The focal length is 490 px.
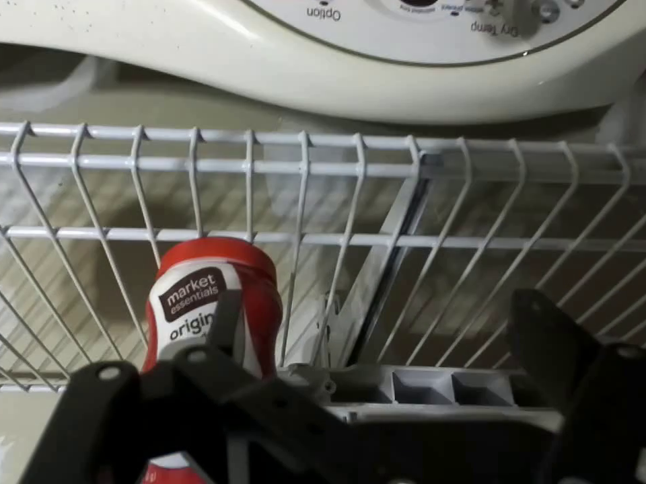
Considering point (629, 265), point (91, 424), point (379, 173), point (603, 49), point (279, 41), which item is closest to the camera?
point (91, 424)

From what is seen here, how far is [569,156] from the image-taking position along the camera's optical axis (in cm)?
23.9

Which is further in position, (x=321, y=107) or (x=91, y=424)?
(x=321, y=107)

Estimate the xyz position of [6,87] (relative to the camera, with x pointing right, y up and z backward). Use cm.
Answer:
(-45.6, 22.3, -68.1)

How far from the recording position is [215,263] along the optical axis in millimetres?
230

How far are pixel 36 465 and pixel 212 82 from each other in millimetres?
350

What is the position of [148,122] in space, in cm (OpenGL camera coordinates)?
(-24.7, 17.0, -68.3)

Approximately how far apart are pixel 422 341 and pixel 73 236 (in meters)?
0.244

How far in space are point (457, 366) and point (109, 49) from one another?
379 millimetres

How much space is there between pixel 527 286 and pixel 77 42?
0.380m

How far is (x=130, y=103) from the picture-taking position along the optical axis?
2.281 ft

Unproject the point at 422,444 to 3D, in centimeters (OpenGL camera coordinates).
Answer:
(1.8, -3.7, -9.0)

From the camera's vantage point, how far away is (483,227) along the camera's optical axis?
261 mm

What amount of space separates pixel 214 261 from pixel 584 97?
0.341 metres

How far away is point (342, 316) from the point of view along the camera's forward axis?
34.5 cm

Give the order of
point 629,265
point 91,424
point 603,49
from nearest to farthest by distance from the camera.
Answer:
point 91,424 < point 629,265 < point 603,49

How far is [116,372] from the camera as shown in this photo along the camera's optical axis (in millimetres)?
104

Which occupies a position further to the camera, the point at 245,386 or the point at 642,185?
the point at 642,185

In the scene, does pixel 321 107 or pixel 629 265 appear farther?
pixel 321 107

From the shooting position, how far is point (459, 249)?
0.274 meters

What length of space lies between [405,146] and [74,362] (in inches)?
13.43

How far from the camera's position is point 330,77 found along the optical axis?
14.14 inches

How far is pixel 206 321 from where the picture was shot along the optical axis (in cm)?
21.1
